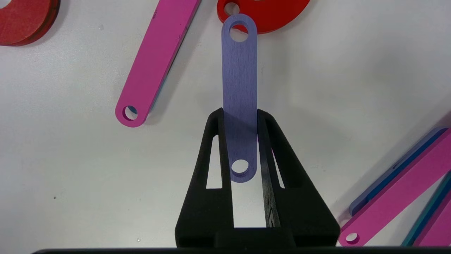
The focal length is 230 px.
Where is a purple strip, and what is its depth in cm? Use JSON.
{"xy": [240, 81], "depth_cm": 11.8}
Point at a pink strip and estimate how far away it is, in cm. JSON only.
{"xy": [158, 60], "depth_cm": 13.6}
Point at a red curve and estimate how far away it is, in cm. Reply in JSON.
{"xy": [267, 14], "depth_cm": 13.5}
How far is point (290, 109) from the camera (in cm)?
15.2
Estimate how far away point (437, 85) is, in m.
0.148
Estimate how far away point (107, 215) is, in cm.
17.1
